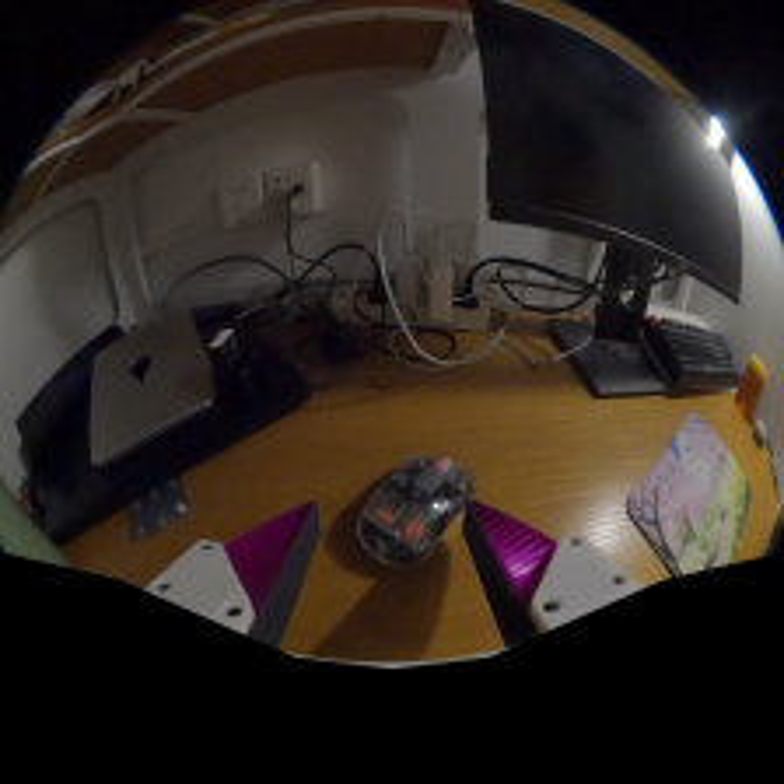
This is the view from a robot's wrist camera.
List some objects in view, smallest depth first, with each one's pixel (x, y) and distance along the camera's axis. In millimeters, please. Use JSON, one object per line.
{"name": "transparent computer mouse", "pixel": [418, 502], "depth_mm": 193}
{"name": "white wall socket", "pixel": [281, 180], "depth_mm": 368}
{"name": "white wall socket", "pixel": [243, 201], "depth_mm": 381}
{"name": "white charging cable", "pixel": [488, 348], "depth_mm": 395}
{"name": "white power strip", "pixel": [477, 316], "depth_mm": 424}

